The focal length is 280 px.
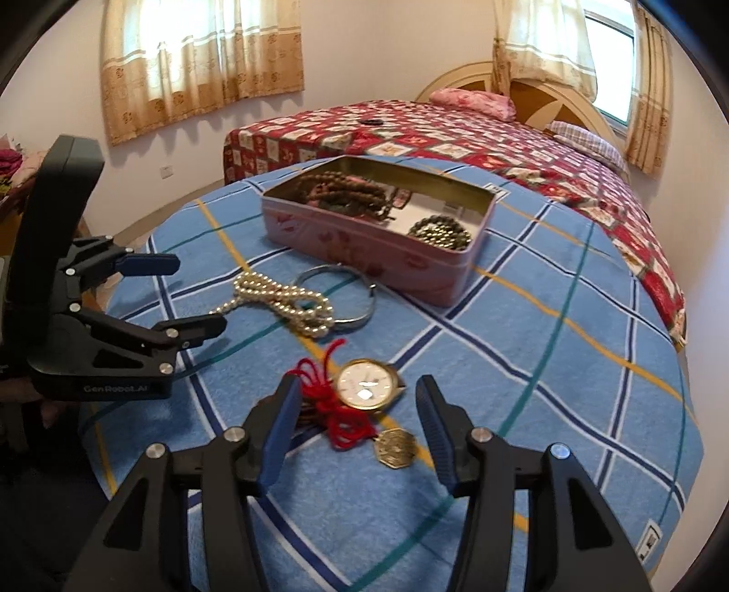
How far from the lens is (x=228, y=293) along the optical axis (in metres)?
0.21

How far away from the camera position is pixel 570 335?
0.563ft

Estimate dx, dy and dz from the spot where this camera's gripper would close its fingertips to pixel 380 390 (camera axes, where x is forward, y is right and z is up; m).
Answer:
(0.019, 0.012, -0.008)

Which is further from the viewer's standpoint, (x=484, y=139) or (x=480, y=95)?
(x=480, y=95)

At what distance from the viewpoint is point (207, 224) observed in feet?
0.90

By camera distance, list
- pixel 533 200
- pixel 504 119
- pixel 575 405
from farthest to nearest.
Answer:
pixel 504 119 > pixel 533 200 > pixel 575 405

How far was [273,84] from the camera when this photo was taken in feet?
4.92

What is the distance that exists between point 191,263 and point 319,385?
18.1 centimetres

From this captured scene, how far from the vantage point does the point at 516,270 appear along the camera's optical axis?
0.756ft

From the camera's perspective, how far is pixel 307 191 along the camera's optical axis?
0.28m

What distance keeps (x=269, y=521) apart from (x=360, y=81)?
3.00 metres

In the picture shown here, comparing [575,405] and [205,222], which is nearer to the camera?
[575,405]

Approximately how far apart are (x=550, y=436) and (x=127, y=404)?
0.871ft

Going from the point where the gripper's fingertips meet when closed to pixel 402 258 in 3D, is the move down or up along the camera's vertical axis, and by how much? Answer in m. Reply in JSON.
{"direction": "up", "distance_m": 0.073}

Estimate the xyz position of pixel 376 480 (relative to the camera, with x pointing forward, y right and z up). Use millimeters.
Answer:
(118, 10, -83)

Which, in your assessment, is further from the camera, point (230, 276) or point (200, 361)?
point (230, 276)

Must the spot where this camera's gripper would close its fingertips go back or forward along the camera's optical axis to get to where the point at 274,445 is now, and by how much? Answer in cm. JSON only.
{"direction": "back", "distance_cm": 5.3}

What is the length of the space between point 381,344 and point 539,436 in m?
0.12

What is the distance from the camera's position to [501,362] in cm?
16.3

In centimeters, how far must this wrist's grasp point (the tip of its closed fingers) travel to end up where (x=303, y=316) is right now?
7.1

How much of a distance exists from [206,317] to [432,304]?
15.9cm

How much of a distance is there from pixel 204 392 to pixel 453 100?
2182 millimetres

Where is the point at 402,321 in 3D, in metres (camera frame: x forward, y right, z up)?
(0.193, 0.033, -0.007)

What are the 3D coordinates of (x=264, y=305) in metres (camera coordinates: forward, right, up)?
(0.206, -0.070, 0.004)

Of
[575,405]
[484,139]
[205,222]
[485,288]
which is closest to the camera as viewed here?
[575,405]

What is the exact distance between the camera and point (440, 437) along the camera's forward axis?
8.0cm

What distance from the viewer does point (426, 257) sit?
0.599 feet
